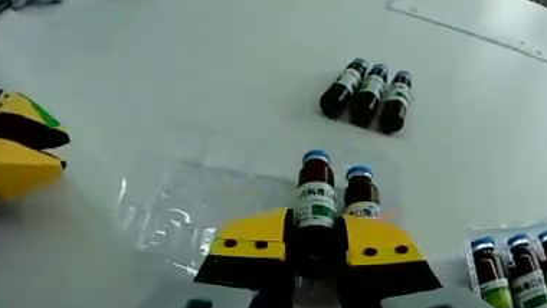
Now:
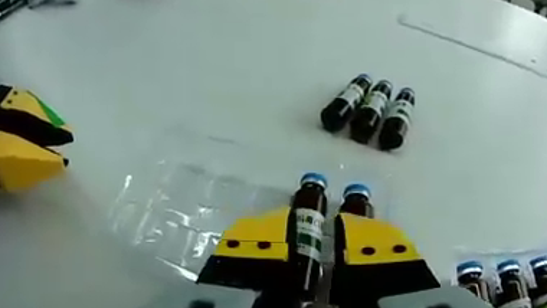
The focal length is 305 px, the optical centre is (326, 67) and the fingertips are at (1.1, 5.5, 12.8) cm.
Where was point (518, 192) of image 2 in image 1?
[519, 168]
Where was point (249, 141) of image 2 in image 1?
[247, 131]
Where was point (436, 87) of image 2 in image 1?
[431, 69]
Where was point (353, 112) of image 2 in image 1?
[352, 97]
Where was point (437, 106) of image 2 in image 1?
[434, 88]
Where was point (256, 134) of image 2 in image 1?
[253, 123]
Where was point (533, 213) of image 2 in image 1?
[534, 189]
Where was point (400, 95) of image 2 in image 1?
[397, 78]
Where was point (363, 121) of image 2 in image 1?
[362, 105]
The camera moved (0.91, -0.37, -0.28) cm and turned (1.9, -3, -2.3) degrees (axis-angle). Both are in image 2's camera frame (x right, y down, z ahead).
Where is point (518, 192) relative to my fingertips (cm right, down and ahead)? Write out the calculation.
Same point in image 1: (519, 168)
Lens distortion: too large to triangulate
Depth by eye ≈ 18.4 cm
Right of the camera ≈ 14.6 cm
Down from the camera ≈ 9.5 cm
From the fingertips = (right, down, depth) − fingertips = (14.6, 9.5, 18.4) − (1.1, 5.5, 12.8) = (13.5, 4.0, 5.6) cm
Would the fingertips close on that exact spot? no
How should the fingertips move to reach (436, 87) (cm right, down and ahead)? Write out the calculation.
Same point in image 1: (431, 69)
Lens distortion: too large to triangulate
Depth by eye ≈ 30.4 cm
Right of the camera ≈ 11.5 cm
Down from the camera ≈ 2.1 cm
From the fingertips = (right, down, depth) − fingertips = (11.5, 2.1, 30.4) − (1.1, 5.5, 12.8) = (10.4, -3.4, 17.6) cm
Would the fingertips close on that exact spot? no
